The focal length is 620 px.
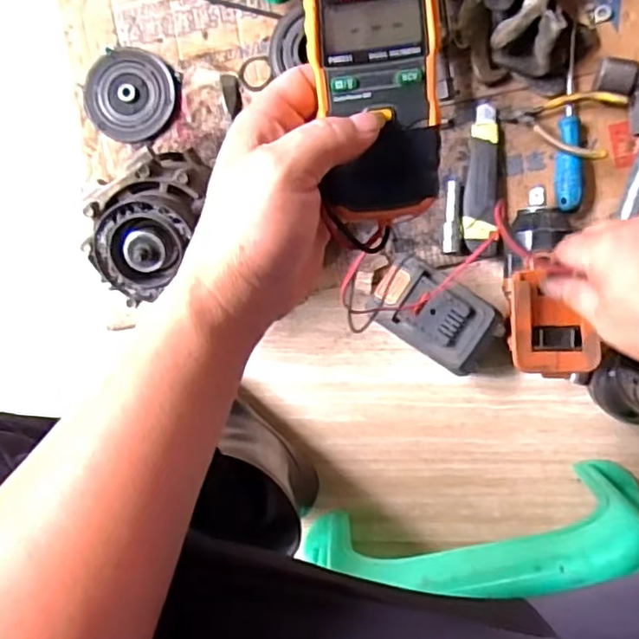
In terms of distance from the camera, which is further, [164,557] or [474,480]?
[474,480]

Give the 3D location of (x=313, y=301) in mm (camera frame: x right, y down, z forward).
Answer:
(-7, -20, 690)

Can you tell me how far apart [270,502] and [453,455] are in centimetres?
21.2

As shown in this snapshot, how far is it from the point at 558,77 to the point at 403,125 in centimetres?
43.6

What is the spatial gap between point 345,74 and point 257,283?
0.106m

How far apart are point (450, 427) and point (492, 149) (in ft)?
0.984

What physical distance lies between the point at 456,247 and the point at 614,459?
280 mm

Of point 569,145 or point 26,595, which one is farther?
point 569,145

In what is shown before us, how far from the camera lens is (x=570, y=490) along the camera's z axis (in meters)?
0.653

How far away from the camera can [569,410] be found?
659mm

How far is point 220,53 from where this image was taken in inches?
27.90

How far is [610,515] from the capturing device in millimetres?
509

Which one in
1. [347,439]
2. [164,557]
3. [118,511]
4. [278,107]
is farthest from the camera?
[347,439]

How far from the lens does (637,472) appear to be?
650mm

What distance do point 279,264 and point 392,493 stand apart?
472 mm

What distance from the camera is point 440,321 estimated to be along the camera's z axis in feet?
1.956

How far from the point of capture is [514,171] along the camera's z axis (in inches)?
26.01

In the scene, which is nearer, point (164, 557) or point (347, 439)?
point (164, 557)

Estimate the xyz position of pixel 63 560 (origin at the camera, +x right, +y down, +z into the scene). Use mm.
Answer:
(-93, 88, 224)

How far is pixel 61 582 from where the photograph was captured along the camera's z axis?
8.75 inches

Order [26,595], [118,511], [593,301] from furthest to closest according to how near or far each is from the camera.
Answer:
[593,301] → [118,511] → [26,595]

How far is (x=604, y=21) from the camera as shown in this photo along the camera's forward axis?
0.652m

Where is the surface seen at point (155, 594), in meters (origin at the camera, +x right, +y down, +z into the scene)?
(-0.069, 0.116, 0.261)
